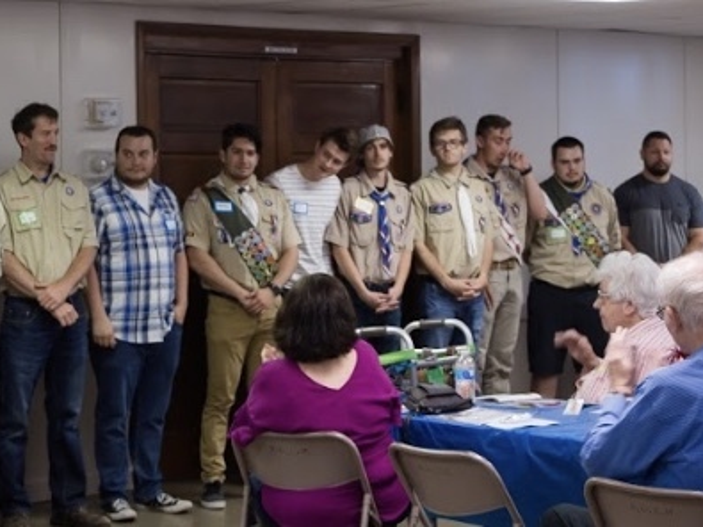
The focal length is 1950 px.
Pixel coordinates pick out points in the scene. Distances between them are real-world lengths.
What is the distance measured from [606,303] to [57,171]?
284 centimetres

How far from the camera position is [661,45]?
11.3m

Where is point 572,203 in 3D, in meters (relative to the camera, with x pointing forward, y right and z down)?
(10.27, 1.16, -0.31)

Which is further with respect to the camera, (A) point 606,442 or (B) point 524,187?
(B) point 524,187

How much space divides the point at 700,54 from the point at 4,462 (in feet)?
17.2

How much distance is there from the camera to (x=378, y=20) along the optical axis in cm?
992

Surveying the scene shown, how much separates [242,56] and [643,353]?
373 cm

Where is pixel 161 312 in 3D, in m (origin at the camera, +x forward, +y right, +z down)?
(8.47, -0.83, 0.21)

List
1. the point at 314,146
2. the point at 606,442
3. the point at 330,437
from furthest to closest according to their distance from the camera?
the point at 314,146 → the point at 330,437 → the point at 606,442

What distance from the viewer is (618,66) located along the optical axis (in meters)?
11.0

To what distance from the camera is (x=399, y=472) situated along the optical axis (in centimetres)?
555

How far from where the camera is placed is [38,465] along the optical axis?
889 centimetres

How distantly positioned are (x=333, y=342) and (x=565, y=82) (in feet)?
17.3

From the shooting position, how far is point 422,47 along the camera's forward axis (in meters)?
10.1

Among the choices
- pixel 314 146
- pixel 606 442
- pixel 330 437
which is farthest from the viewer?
pixel 314 146

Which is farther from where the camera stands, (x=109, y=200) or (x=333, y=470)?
(x=109, y=200)

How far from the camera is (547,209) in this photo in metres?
10.1

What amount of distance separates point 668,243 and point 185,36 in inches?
116

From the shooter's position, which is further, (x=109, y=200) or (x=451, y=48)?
(x=451, y=48)

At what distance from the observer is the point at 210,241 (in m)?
8.84

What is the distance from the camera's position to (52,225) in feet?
26.9

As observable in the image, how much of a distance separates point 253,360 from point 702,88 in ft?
12.6

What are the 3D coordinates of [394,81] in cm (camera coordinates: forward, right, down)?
(1014, 22, -95)
